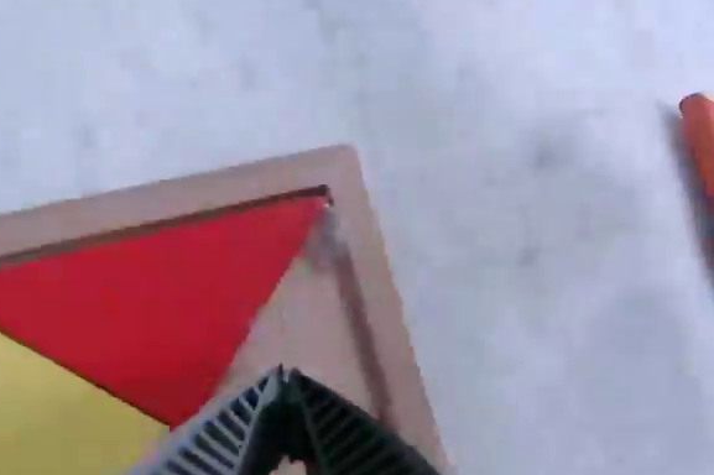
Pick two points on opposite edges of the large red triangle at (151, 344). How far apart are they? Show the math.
True size ≈ 4.8 cm
Opposite edges: (127, 235), (170, 424)
Size in the image = √((170 − 127)² + (424 − 235)²) = 194 px
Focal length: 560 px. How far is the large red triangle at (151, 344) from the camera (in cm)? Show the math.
Depth = focal length × true size / size in the image = 560 × 4.8 / 194 = 13.9 cm
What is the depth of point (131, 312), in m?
0.137
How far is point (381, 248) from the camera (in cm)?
14.8
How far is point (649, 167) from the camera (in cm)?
16.6
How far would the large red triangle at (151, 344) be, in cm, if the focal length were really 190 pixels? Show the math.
Depth = focal length × true size / size in the image = 190 × 4.8 / 194 = 4.7 cm
